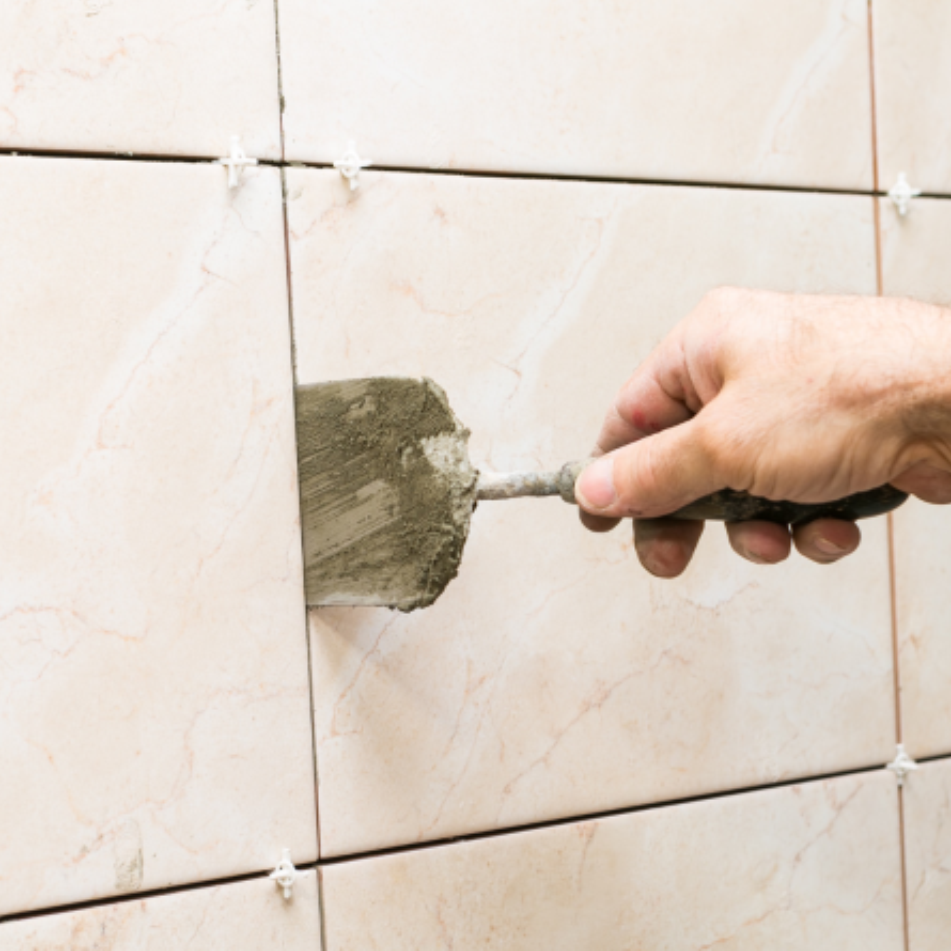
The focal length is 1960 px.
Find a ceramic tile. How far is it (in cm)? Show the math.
Location: (531, 575)
Edge pixels: (518, 184), (614, 806)
Apparent size = √((614 − 518)² + (806 − 184)²) = 629 px
Real size ≈ 25.9 cm
Depth = focal length × real size / apparent size = 1960 × 25.9 / 629 = 80.7 cm
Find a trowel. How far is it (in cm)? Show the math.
Location: (434, 490)
Edge pixels: (302, 486), (900, 503)
Apparent size = √((900 − 302)² + (503 − 486)²) = 598 px
Real size ≈ 21.7 cm
Depth = focal length × real size / apparent size = 1960 × 21.7 / 598 = 71.1 cm
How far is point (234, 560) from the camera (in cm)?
75.1
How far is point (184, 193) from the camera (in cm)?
74.6
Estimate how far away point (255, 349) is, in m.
0.756
